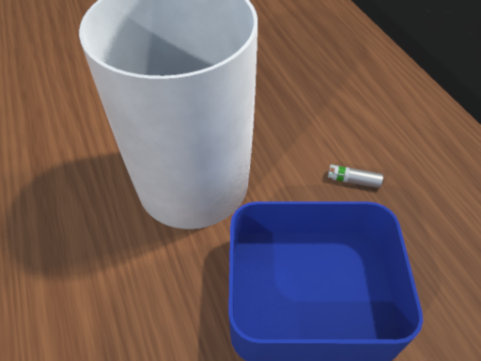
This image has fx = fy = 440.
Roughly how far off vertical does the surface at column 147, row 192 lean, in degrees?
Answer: 3
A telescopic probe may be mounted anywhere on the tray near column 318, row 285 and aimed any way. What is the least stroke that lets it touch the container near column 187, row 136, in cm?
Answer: 2
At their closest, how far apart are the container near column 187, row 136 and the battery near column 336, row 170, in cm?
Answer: 8
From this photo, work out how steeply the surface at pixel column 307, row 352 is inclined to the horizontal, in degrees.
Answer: 90
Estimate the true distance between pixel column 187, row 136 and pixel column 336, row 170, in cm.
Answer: 18
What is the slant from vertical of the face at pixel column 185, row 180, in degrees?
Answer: 2
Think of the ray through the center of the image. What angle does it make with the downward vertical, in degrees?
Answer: 38
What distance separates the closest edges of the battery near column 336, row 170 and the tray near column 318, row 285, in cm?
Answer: 5
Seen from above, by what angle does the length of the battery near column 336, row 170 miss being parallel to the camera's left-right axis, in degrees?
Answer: 14
